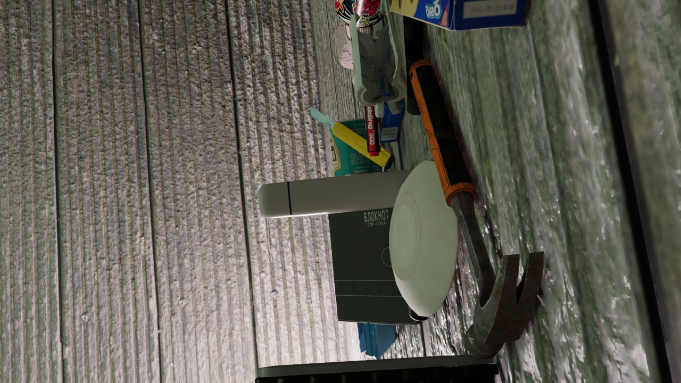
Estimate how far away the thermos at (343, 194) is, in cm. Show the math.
Opposite edges: (258, 202), (400, 188)
Real span across the line of sight ≈ 20.3 cm
Apparent span = √((400 − 258)² + (202 − 188)²) = 143 px
Focal length ≈ 490 px
Distance from the camera = focal length × real span / apparent span = 490 × 20.3 / 143 = 69.6 cm
